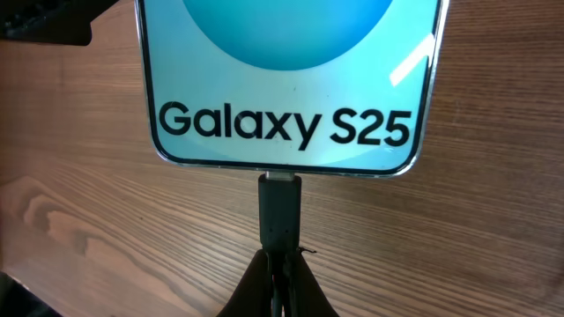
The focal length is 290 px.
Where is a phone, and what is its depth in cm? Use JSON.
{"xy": [288, 80], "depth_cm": 6.7}
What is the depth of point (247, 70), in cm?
6.7
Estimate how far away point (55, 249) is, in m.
0.511
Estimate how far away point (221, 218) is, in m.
0.322
